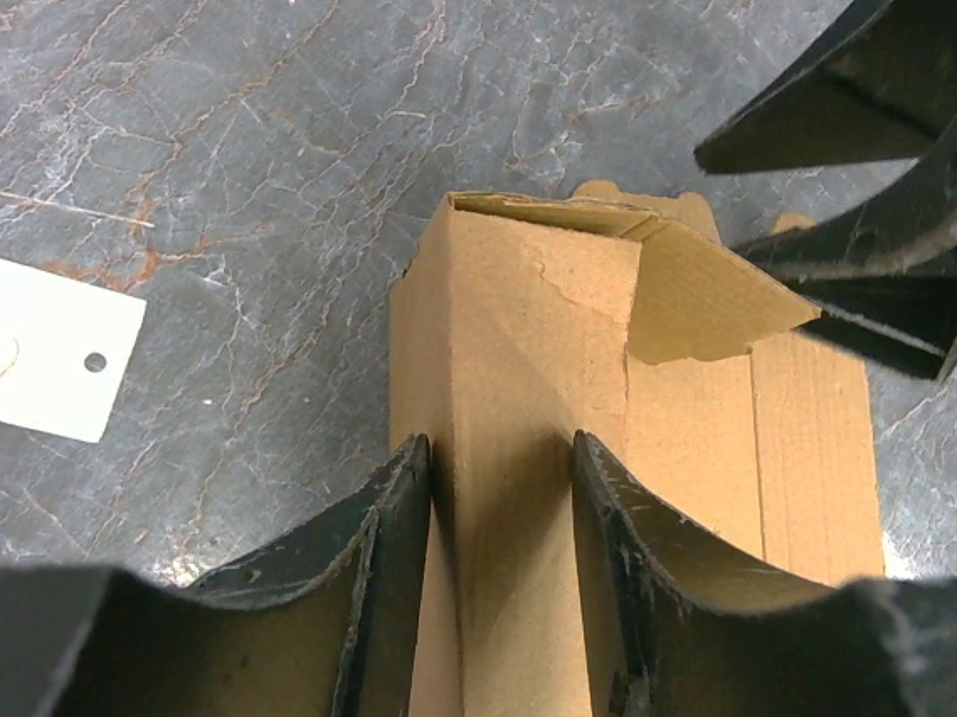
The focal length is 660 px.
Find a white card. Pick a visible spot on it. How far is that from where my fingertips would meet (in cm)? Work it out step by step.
Where the fingertips would meet: pixel (499, 455), depth ≈ 14.9 cm
White card: pixel (49, 340), depth ≈ 19.0 cm
Forward = object depth - fingertip depth = 19.0 - 14.9 = 4.1 cm
Right of the fingertips ≈ -13.2 cm
Down from the fingertips ≈ -2.8 cm
Straight-line distance = √(forward² + right² + down²) = √(4.1² + (-13.2)² + (-2.8)²) = 14.1 cm
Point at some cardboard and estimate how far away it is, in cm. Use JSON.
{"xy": [597, 312], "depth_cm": 15.5}
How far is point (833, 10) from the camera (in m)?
0.295
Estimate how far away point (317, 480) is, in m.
0.209
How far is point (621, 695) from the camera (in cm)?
8.7
